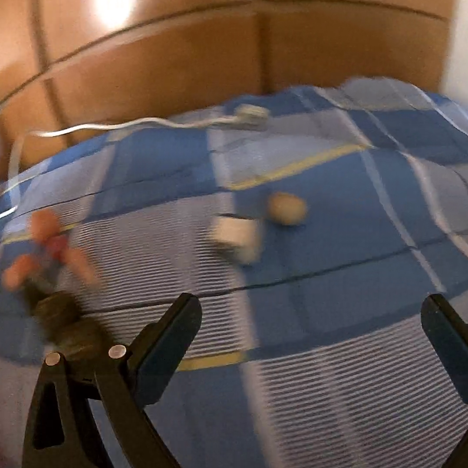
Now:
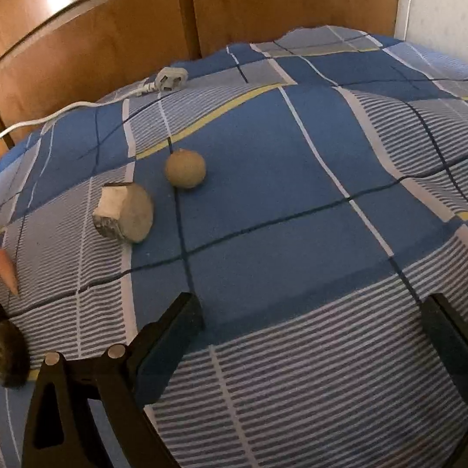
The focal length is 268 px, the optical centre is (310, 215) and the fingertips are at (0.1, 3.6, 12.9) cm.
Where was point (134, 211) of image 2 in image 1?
[252, 241]
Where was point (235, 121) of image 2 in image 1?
[325, 173]
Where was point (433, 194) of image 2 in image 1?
out of view
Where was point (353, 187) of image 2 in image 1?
[416, 238]
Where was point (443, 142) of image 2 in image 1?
out of view
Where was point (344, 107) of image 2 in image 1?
[409, 170]
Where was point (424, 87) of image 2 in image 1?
out of view
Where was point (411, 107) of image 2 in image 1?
[462, 177]
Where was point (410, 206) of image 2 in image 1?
[455, 256]
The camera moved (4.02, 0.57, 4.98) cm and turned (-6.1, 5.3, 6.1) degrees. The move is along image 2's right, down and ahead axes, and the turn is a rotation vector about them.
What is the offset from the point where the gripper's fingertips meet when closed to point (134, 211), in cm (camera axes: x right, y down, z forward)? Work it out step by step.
Match in image 1: (252, 241)
Lens distortion: too large to triangulate
Estimated depth ≈ 12.1 cm
Right of the camera ≈ -9.4 cm
Down from the camera ≈ -0.2 cm
Offset = (right, down, depth) − fingertips = (-9.4, -0.2, 12.1) − (0.1, 3.6, 12.9) = (-9.5, -3.8, -0.8) cm
Between the fingers? no
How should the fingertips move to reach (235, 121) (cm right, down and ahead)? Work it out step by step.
Match in image 1: (325, 173)
Lens distortion: too large to triangulate
Estimated depth ≈ 18.1 cm
Right of the camera ≈ -5.4 cm
Down from the camera ≈ -6.9 cm
Offset = (right, down, depth) − fingertips = (-5.4, -6.9, 18.1) − (0.1, 3.6, 12.9) = (-5.5, -10.5, 5.2) cm
Between the fingers? no
